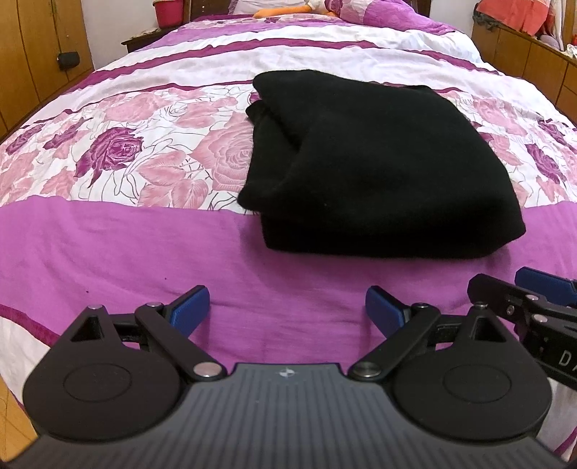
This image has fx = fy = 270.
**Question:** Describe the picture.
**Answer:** A folded black cloth lies on a bed with a purple, white and floral cover, with a black gripper in the foreground.

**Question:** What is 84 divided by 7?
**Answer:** It is 12

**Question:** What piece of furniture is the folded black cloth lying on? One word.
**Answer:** Bed

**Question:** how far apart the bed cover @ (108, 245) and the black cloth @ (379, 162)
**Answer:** ~7.9 inches

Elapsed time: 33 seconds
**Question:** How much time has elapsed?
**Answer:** 33 seconds have elapsed.

